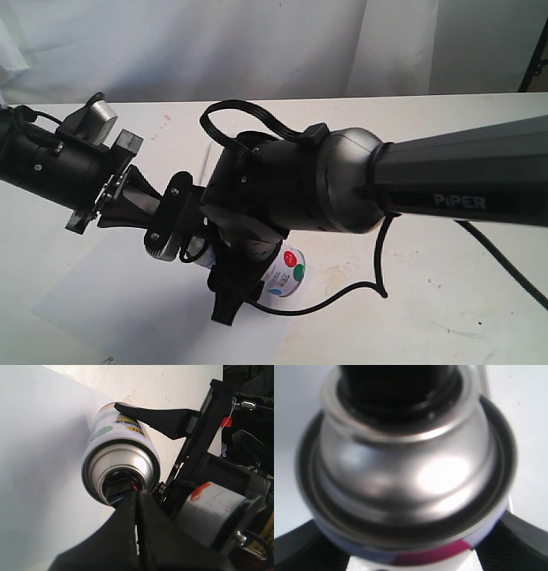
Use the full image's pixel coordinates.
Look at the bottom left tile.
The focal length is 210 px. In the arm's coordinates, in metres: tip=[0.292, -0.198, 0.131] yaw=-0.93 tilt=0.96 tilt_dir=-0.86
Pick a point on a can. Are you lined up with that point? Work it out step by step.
Can: at (122, 456)
Spot straight below the gripper: (10, 465)
Gap right in the picture ≈ 0.016 m
Gap up in the picture ≈ 0.025 m
Picture right, in the arm's axes = (cos(yaw), sin(yaw)) = (cos(-0.93), sin(-0.93)) = (0.598, -0.802)
Picture up, in the arm's axes = (-sin(yaw), cos(yaw)) = (0.802, 0.598)
Move = gap right × picture right + gap up × picture up = 0.016 × (0.598, -0.802) + 0.025 × (0.802, 0.598) = (0.030, 0.002) m
New position = tip + move = (0.292, -0.198) + (0.030, 0.002) = (0.322, -0.196) m
Length of the move = √(0.030² + 0.002²) = 0.030 m
Lined up (within 0.02 m)? 0.030 ≥ 0.02, so no
